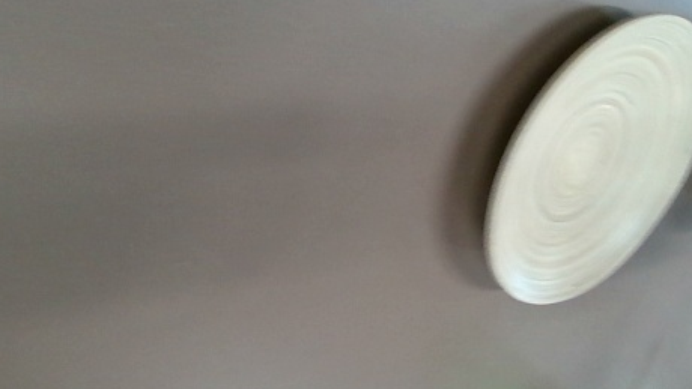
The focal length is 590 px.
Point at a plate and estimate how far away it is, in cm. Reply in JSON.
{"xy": [599, 159], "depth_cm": 59.6}
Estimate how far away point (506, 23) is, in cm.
46.2
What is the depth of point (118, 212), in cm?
36.3
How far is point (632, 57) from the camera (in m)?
0.525
